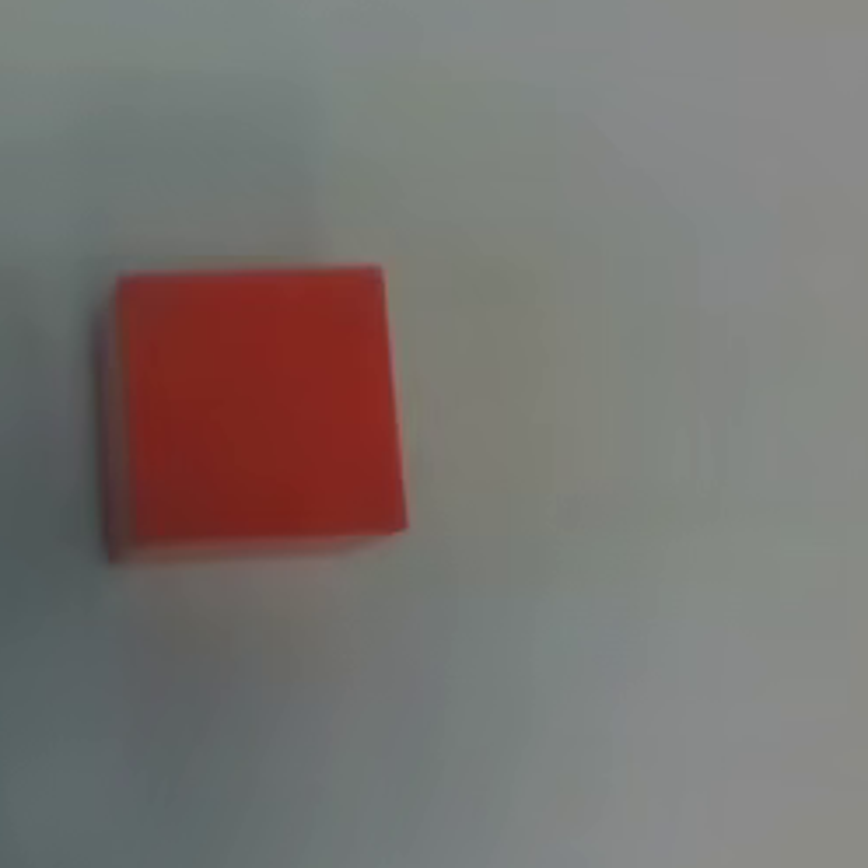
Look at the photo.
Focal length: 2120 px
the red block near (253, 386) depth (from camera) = 30.3cm
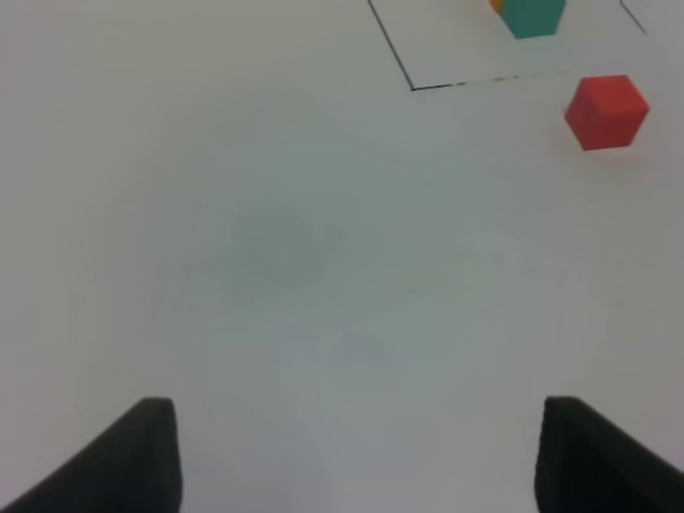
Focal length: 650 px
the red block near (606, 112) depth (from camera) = 46.9cm
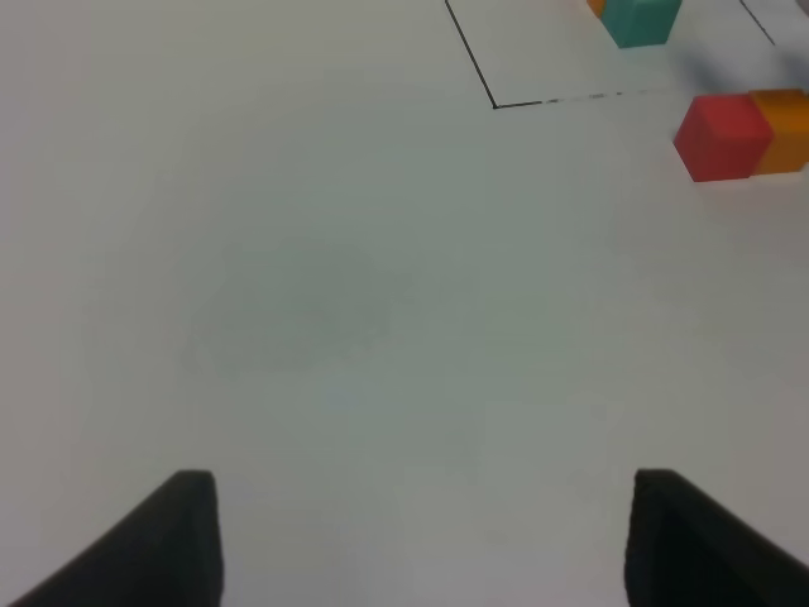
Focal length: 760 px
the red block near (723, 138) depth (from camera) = 46.8cm
